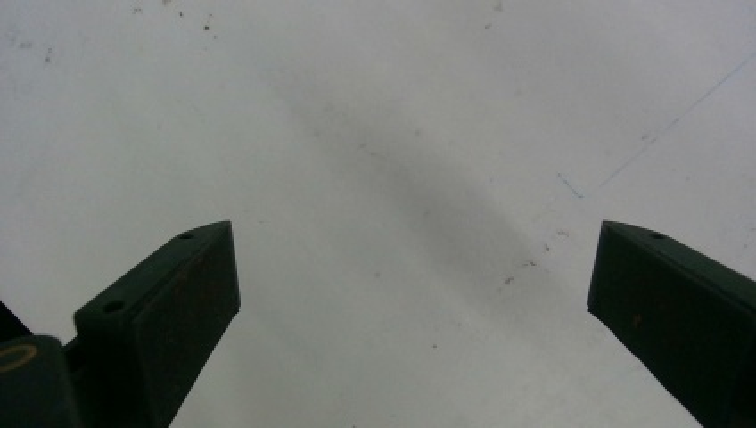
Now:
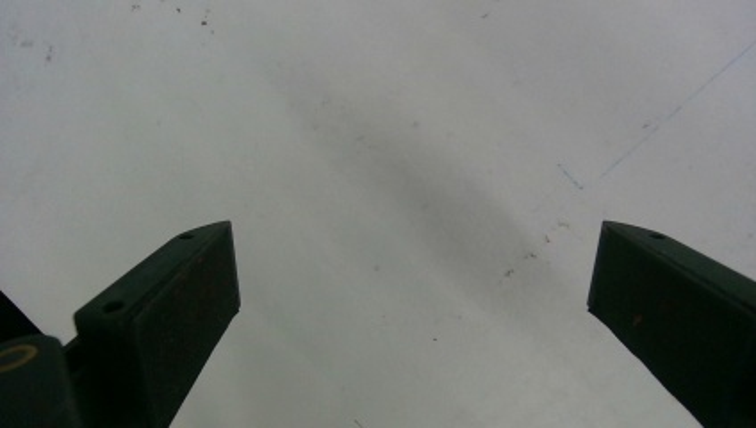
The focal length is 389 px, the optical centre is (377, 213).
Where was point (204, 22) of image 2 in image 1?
[206, 27]
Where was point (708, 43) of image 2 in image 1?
[706, 57]
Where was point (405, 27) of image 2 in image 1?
[408, 36]
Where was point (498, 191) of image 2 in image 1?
[499, 199]
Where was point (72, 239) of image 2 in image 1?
[69, 243]
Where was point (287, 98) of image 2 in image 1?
[290, 105]
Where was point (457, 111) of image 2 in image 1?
[459, 120]
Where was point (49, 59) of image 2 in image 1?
[47, 61]
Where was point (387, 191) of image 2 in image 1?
[389, 198]
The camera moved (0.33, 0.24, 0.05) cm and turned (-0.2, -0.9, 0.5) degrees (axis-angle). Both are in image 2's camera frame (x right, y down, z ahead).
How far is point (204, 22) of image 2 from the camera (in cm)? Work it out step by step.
Match in image 1: (206, 27)
Lens distortion: small
With the camera's turn undone = (206, 27) rotated by (0.2, 0.9, -0.5) degrees = (211, 28)
Shift in x = 211 − 204 = 7 px, too small to triangulate
Estimated depth ≈ 17.0 cm
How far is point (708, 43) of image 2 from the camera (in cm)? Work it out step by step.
Match in image 1: (706, 57)
Lens distortion: small
With the camera's turn undone = (706, 57) rotated by (0.2, 0.9, -0.5) degrees = (716, 50)
Shift in x = 716 − 708 = 8 px, too small to triangulate
Estimated depth ≈ 14.1 cm
